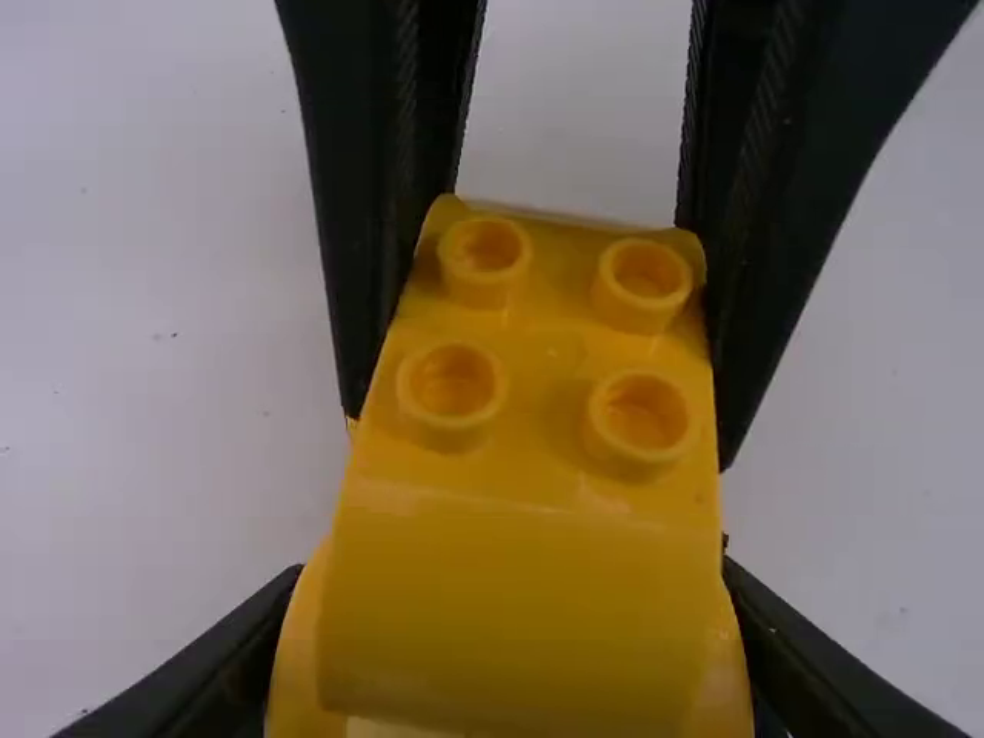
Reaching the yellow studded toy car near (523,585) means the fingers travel 0 cm right, 4 cm up and 3 cm back.
